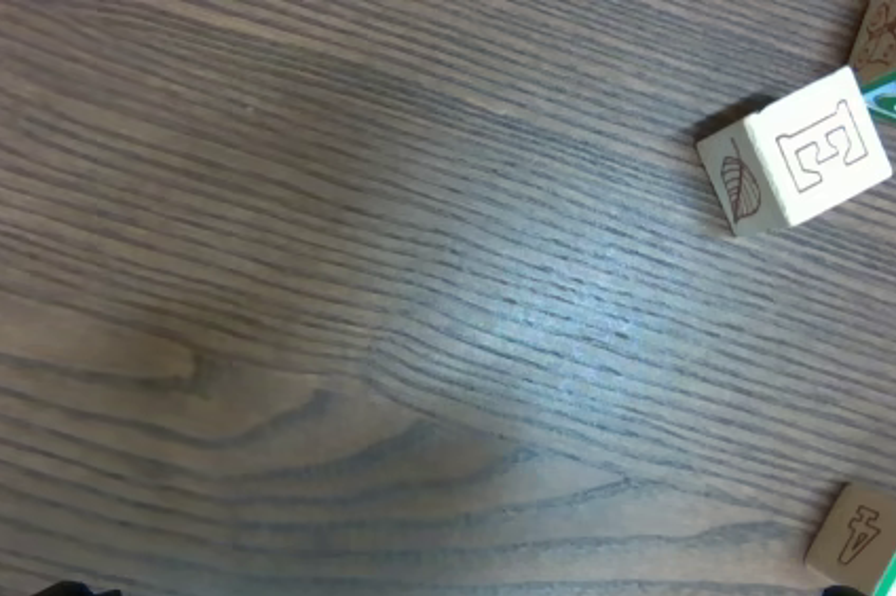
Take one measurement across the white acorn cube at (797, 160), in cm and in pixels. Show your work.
Real size ~ 3.0 cm
Opposite edges: (770, 106), (823, 212)
Apparent size = sqrt((823 - 770)**2 + (212 - 106)**2) = 119 px
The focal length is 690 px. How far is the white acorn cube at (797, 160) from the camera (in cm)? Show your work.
Depth = focal length * real size / apparent size = 690 * 3.0 / 119 = 17.4 cm
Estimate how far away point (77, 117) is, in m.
0.19
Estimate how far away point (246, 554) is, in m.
0.20
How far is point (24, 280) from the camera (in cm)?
19.1
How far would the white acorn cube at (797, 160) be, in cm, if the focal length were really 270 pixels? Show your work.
Depth = focal length * real size / apparent size = 270 * 3.0 / 119 = 6.8 cm
